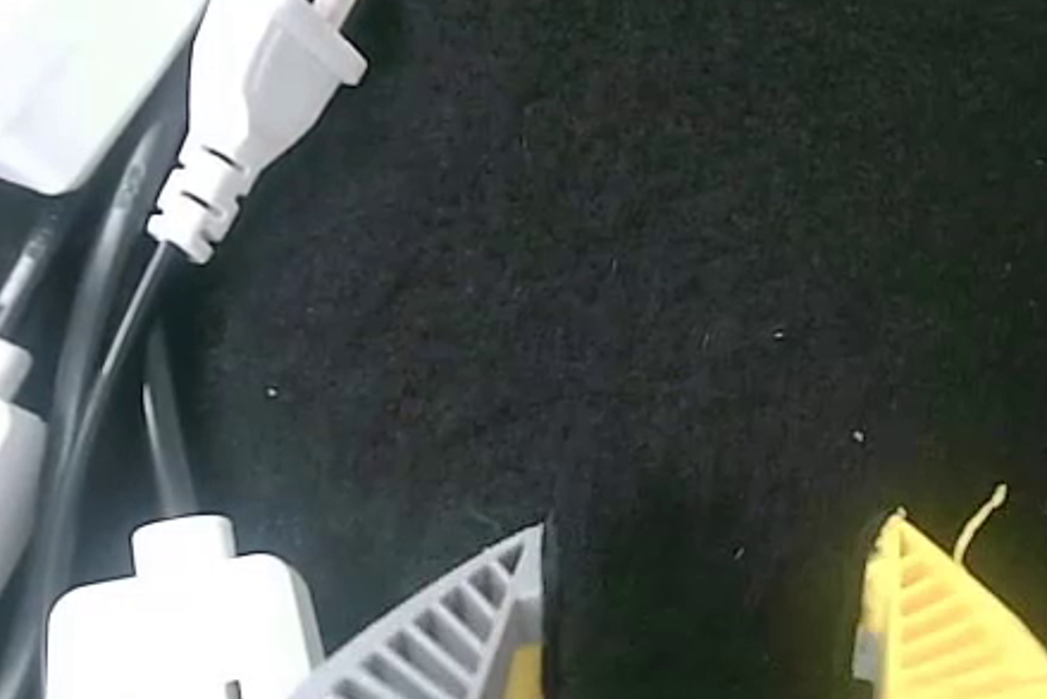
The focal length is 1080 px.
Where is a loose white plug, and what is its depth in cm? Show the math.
Location: (268, 70)
Edge pixels: (192, 57), (336, 91)
Apparent size = √((336 − 192)² + (91 − 57)²) = 148 px
Actual size ≈ 1.9 cm
Depth = focal length × actual size ÷ apparent size = 1080 × 1.9 ÷ 148 = 13.9 cm
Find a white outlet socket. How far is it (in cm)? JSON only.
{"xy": [170, 671], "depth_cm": 12.5}
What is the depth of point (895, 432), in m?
0.158
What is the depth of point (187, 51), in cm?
14.6
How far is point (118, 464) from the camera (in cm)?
14.2
